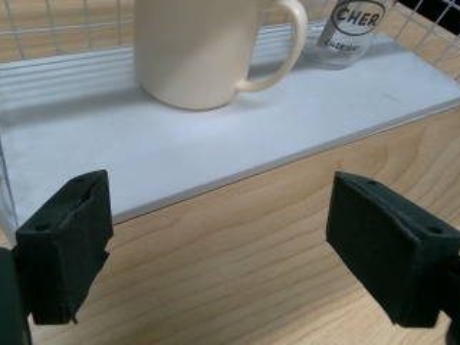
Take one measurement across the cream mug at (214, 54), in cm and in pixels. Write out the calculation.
Real span ≈ 10.5 cm
Edge pixels: (134, 54), (298, 54)
Apparent span = 298 - 134 = 164 px
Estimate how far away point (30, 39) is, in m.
0.273
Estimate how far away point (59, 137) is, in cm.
19.3
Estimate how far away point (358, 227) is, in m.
0.084
